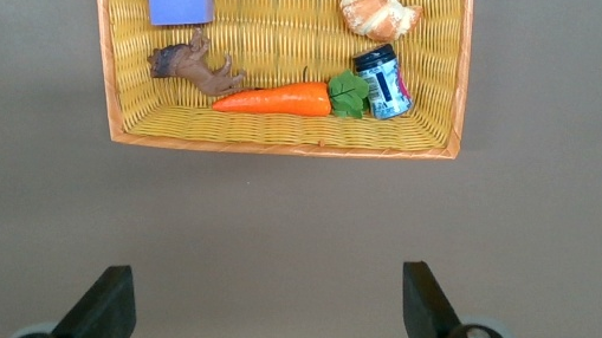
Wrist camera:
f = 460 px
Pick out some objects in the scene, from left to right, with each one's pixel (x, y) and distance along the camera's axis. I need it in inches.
1. brown toy animal: [183, 60], 20.7 in
2. orange carrot: [310, 98], 20.7 in

